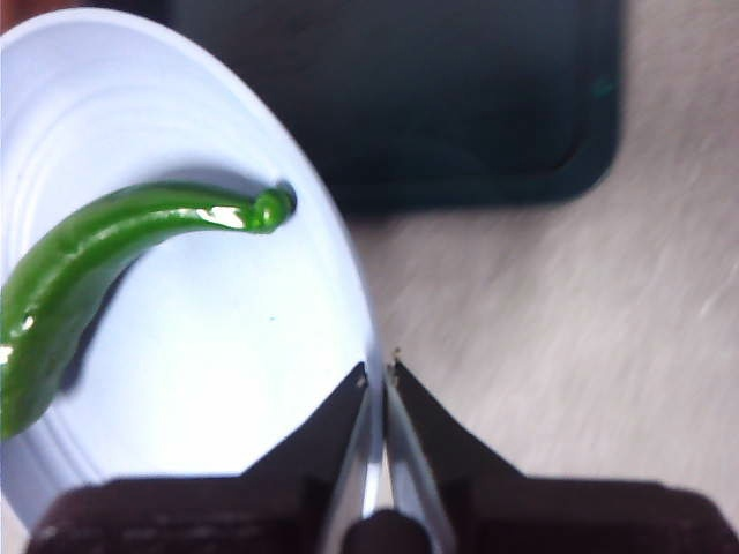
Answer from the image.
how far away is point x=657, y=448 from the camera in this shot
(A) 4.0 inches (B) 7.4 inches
(B)
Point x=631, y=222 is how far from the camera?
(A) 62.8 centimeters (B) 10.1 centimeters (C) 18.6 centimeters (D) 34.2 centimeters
(C)
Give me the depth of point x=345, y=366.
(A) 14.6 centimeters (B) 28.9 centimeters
(A)
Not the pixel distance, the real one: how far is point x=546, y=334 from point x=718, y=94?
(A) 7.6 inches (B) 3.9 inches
(B)
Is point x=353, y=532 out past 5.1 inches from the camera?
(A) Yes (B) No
(B)
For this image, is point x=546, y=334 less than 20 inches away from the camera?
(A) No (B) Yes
(B)
